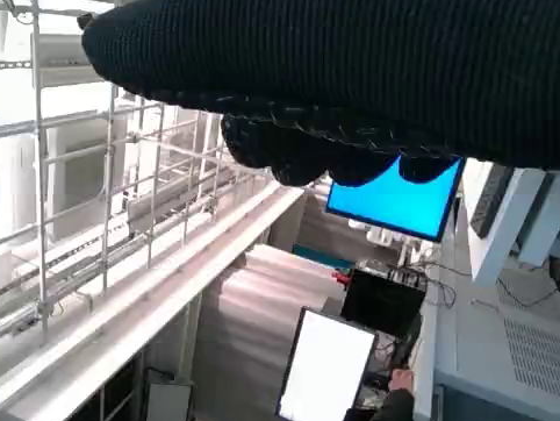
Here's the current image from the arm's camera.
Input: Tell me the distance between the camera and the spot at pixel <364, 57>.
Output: About 63 millimetres from the camera.
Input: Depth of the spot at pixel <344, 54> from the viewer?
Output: 64 millimetres, roughly.
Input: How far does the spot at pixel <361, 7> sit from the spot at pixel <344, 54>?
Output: Roughly 6 millimetres in a straight line.
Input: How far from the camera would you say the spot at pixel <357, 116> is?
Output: Looks like 67 millimetres.
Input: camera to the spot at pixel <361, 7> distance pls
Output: About 62 millimetres.
